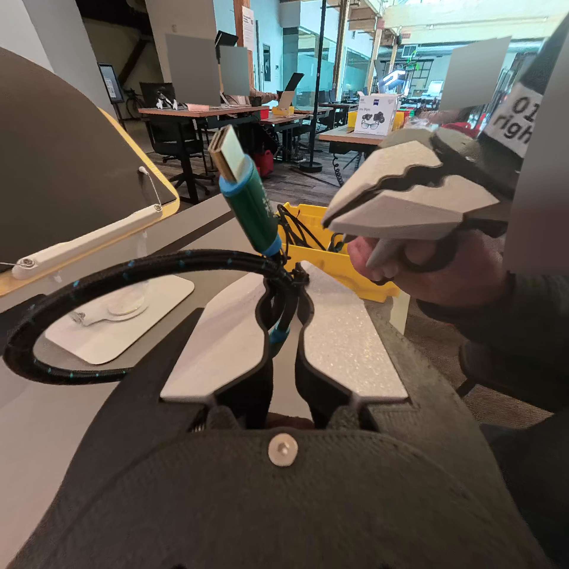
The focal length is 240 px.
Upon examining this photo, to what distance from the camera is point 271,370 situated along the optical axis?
0.267 ft

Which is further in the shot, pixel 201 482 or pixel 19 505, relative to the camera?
pixel 19 505

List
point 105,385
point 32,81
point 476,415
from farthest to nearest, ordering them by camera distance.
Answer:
point 476,415, point 32,81, point 105,385

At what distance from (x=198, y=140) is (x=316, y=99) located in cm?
183.1

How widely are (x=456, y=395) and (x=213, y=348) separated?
70 millimetres

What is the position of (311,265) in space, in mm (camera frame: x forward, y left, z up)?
(119, -13, 9)

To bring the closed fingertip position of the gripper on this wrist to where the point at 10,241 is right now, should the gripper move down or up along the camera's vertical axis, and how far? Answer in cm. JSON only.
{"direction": "up", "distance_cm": 4.0}

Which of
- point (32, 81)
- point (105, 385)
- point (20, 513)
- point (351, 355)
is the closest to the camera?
point (351, 355)

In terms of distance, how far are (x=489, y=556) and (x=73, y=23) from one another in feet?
22.364

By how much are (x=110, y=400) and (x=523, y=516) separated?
31.4 centimetres

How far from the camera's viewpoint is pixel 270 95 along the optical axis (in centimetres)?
366.7

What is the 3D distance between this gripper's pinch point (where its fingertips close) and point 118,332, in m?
0.416

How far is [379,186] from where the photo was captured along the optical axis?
0.109m

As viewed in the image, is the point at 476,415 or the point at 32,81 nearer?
the point at 32,81

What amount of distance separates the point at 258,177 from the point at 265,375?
6.6 centimetres

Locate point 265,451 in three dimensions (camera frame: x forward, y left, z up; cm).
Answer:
(4.9, 0.4, -3.4)

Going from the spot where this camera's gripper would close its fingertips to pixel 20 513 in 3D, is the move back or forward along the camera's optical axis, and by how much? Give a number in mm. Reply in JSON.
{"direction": "forward", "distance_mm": 102}

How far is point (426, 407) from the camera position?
60 mm

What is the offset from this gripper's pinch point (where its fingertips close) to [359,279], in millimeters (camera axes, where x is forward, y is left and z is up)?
(316, -145, -1)

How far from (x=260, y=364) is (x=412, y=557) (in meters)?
0.047

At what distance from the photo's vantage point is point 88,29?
4.796 metres

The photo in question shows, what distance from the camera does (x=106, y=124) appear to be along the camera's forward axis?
421 millimetres

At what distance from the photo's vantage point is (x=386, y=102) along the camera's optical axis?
1574mm

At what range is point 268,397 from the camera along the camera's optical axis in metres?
0.324

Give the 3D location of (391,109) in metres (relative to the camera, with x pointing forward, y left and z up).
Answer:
(1.578, -0.708, 1.157)

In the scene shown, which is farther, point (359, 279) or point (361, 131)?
point (361, 131)

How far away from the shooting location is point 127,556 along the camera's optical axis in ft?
0.121
